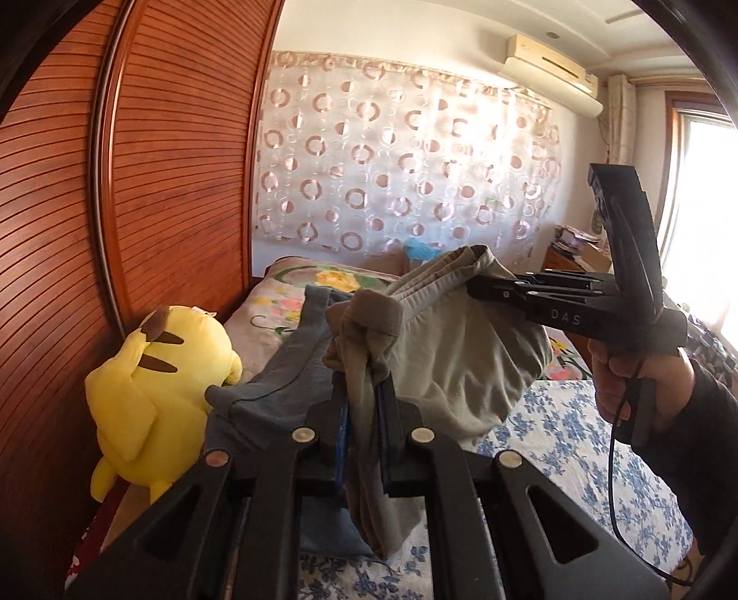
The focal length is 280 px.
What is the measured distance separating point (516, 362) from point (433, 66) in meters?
2.10

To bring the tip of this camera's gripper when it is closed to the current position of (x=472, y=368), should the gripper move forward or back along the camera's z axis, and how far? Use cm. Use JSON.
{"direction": "forward", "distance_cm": 2.9}

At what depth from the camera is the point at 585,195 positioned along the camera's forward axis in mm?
1701

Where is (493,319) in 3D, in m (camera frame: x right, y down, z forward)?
(0.090, 0.009, 0.187)

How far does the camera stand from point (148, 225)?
479mm

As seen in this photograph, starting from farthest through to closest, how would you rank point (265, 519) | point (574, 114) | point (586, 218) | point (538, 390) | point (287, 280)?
1. point (586, 218)
2. point (574, 114)
3. point (287, 280)
4. point (538, 390)
5. point (265, 519)

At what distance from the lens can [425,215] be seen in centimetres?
191.6

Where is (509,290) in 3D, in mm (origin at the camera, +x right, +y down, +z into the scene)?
(100, -11, 181)

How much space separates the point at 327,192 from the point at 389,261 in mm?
675

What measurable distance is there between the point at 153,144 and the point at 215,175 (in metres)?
0.32

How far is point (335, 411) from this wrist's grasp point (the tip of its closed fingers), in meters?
0.04

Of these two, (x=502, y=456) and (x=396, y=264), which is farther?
(x=396, y=264)

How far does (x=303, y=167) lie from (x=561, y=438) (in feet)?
6.53

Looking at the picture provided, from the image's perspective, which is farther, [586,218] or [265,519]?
[586,218]

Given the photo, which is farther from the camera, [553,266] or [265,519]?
[553,266]

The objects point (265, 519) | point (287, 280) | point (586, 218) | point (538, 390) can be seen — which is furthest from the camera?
point (586, 218)

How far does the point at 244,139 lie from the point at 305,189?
3.352 ft

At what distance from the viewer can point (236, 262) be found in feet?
3.38

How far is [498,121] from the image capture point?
5.008ft

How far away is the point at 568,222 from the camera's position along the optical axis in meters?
1.82

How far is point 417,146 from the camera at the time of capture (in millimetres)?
1681

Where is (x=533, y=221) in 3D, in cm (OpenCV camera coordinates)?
(127.4, -65.0, 182.7)

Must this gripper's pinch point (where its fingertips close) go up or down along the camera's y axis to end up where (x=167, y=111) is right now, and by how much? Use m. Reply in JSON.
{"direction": "up", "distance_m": 0.480}

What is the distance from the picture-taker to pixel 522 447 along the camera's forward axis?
0.985ft

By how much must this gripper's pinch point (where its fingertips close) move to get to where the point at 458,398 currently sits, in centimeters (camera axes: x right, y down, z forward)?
(5.1, 1.5, 1.3)

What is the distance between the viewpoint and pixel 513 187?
5.691 ft

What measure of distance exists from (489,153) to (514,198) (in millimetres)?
381
